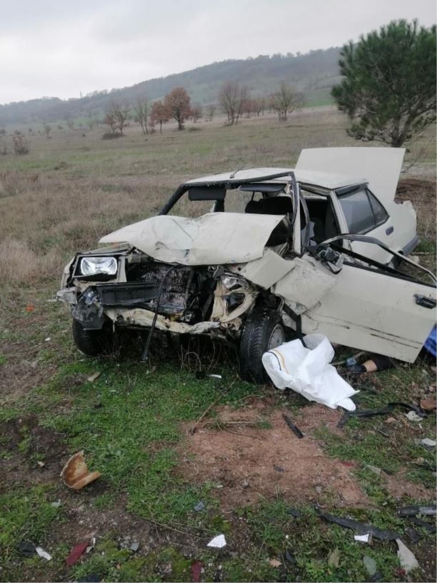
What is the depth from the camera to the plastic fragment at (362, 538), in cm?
221.3
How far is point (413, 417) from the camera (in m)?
3.242
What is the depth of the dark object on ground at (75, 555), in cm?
223.9
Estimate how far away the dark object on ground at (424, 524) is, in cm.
229.9
